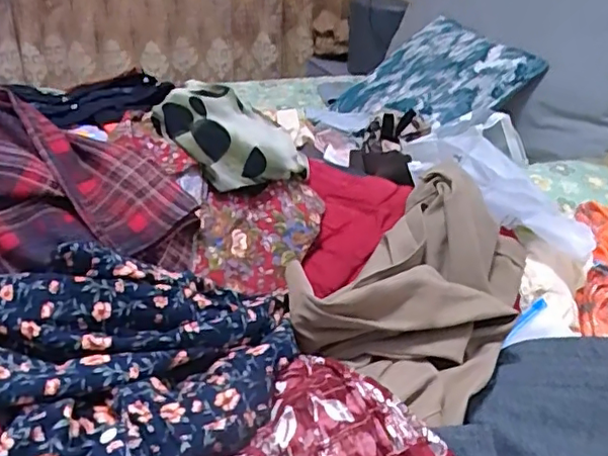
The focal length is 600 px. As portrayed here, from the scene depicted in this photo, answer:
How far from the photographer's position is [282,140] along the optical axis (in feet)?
2.745

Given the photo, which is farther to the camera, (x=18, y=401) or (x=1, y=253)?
(x=1, y=253)

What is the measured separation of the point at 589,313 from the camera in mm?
783

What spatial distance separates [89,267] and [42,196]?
14.3 cm

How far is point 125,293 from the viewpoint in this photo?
1.766ft

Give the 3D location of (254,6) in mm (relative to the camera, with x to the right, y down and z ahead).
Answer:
(-176, -789, 2150)

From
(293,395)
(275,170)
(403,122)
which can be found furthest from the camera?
(403,122)

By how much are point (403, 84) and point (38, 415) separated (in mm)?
1223

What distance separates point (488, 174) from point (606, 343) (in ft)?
0.832

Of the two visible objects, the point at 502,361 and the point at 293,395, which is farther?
the point at 502,361

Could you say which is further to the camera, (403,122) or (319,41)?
(319,41)

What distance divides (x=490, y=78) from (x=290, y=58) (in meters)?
1.138

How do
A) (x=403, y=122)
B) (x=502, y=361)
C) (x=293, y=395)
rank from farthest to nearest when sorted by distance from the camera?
(x=403, y=122)
(x=502, y=361)
(x=293, y=395)

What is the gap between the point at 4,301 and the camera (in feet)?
1.741

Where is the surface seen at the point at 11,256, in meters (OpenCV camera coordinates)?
(-0.293, 0.028, 0.606)

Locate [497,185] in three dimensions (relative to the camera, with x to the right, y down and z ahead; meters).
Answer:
(0.259, -0.057, 0.808)

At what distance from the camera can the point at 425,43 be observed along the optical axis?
5.012ft

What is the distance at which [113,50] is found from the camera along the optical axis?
2.125 m

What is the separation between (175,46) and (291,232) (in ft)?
5.387

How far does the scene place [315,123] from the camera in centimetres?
130.1

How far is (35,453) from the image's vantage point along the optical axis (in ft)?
1.417

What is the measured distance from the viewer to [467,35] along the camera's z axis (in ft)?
4.748

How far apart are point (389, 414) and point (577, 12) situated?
3.781ft
